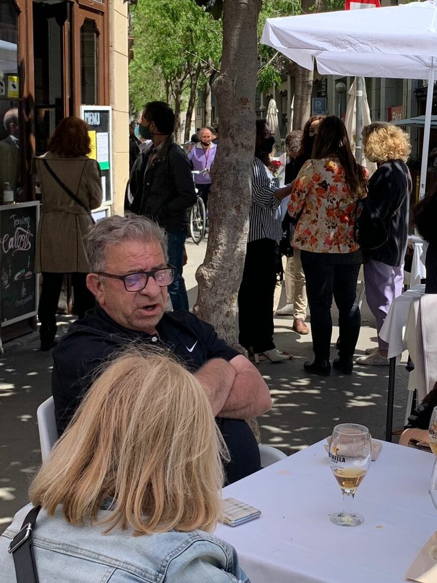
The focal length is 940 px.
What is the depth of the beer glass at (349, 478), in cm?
235.9
